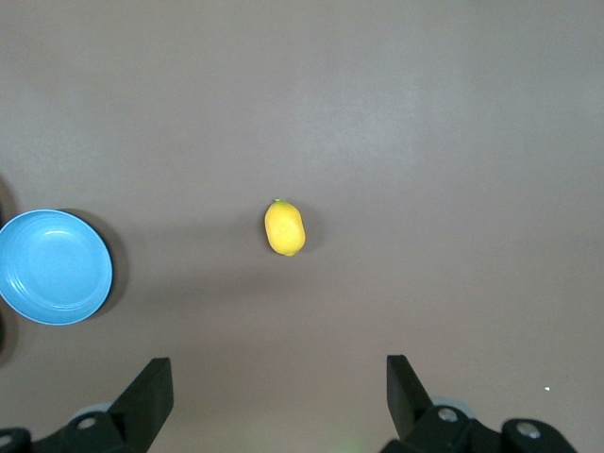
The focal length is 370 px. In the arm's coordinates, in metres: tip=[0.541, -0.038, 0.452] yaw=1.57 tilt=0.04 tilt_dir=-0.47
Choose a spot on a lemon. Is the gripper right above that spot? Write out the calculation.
Lemon: pixel (285, 228)
Where the gripper would land: (299, 228)
Offset right in the picture ≈ -0.020 m
Offset up in the picture ≈ 0.001 m
Picture right, in the arm's axes = (cos(yaw), sin(yaw)) = (cos(1.57), sin(1.57)) = (0.001, 1.000)
Picture up, in the arm's axes = (-sin(yaw), cos(yaw)) = (-1.000, 0.001)
Move = offset right × picture right + offset up × picture up = -0.020 × (0.001, 1.000) + 0.001 × (-1.000, 0.001) = (-0.001, -0.020) m
Target = tip + move = (0.541, -0.038) + (-0.001, -0.020) = (0.540, -0.058) m
Distance to move = √((-0.001)² + (-0.020)²) = 0.02002 m
Lined up (within 0.02 m)? 0.02002 ≥ 0.02, so no
